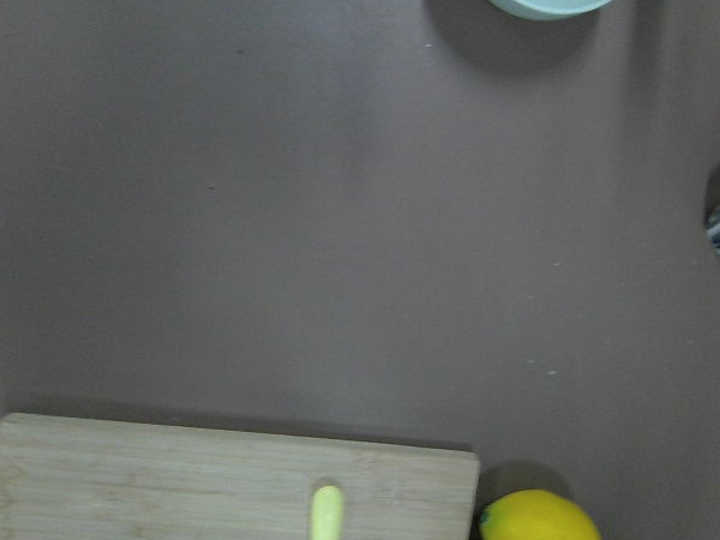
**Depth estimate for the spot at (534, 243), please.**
41.8 cm

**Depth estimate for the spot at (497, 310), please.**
41.7 cm

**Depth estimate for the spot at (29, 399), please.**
38.0 cm

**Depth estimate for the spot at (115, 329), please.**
38.4 cm

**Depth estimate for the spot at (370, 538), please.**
39.9 cm

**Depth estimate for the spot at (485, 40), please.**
40.4 cm

